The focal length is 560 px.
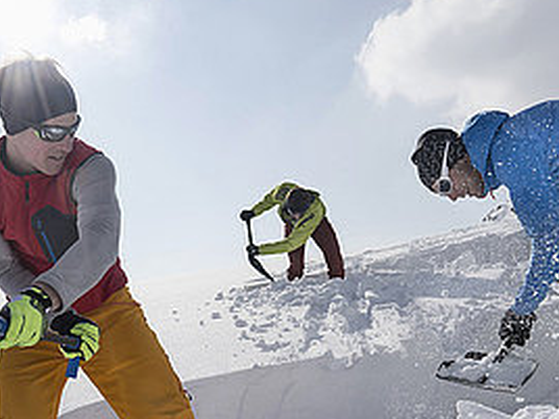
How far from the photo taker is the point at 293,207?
7443 millimetres

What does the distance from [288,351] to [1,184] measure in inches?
86.9

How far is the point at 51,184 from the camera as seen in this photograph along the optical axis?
2140mm

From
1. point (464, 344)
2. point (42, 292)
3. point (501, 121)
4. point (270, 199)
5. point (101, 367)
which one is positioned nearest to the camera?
point (42, 292)

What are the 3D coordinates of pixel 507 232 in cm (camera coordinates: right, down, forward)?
(369, 38, 874)

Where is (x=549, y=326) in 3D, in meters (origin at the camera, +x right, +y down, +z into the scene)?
(1.85, 0.80, 3.62)

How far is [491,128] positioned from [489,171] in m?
0.22

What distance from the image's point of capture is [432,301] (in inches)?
201

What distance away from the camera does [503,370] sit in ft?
8.74

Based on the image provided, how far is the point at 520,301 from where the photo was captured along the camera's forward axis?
2.77 m

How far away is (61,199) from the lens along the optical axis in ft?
7.00

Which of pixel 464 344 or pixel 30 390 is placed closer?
pixel 30 390

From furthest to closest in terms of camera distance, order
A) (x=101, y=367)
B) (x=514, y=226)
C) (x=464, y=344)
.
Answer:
1. (x=514, y=226)
2. (x=464, y=344)
3. (x=101, y=367)

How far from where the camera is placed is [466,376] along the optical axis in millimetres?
2718

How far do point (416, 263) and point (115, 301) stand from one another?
20.8 feet

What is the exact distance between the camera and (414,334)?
153 inches

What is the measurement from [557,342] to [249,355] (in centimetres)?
207

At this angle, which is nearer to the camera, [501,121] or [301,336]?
[501,121]

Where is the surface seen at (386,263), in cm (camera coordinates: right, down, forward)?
(166, 85, 840)

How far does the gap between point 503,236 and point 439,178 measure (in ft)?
19.9

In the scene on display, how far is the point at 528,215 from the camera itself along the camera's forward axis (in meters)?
2.75

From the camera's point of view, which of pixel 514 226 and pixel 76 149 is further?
pixel 514 226

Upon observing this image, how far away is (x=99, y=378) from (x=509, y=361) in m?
1.96
